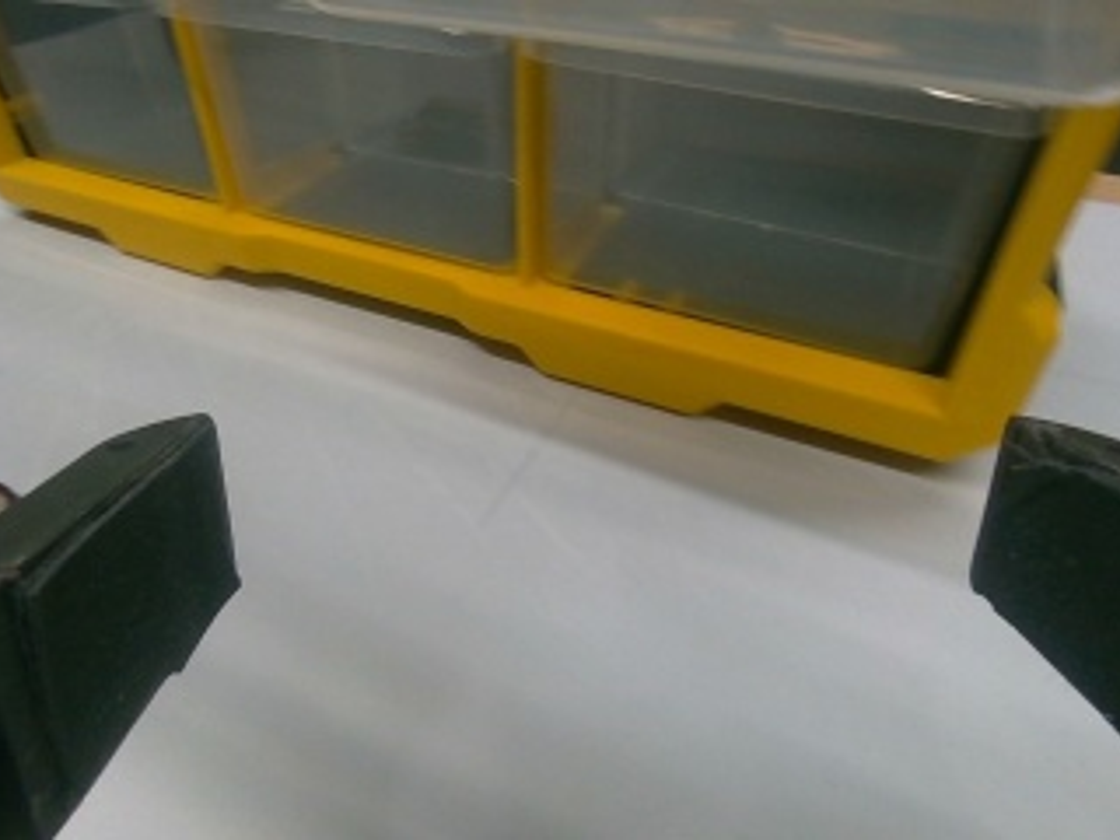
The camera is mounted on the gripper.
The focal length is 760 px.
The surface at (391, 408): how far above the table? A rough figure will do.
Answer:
~0.00 m
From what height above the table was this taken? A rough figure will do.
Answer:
~0.15 m
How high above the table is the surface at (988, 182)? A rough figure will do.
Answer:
~0.08 m
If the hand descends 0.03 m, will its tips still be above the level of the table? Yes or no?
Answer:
Yes
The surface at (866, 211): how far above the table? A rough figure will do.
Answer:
~0.07 m
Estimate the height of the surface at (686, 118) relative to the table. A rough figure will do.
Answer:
~0.08 m
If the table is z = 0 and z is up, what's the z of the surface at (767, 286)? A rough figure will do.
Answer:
~0.04 m
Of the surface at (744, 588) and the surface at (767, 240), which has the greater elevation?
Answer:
The surface at (767, 240)
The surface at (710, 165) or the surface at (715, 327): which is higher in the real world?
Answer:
The surface at (710, 165)
